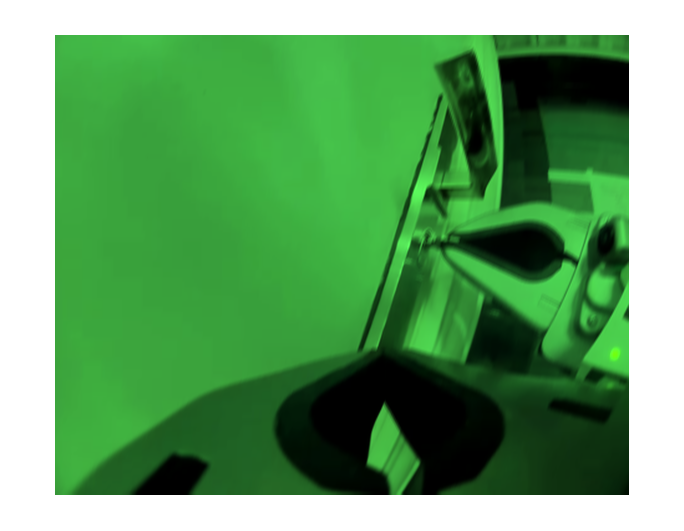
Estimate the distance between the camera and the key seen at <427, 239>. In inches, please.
6.6 inches.
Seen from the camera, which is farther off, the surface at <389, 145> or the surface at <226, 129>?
The surface at <389, 145>.
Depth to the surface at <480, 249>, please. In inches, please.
4.9 inches.
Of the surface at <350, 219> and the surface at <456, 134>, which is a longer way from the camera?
The surface at <456, 134>.
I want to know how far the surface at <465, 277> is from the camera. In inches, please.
5.1 inches.
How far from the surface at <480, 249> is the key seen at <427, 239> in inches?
2.1 inches.
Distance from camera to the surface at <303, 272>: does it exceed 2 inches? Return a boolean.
True
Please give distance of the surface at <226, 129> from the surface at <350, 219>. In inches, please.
3.3 inches.
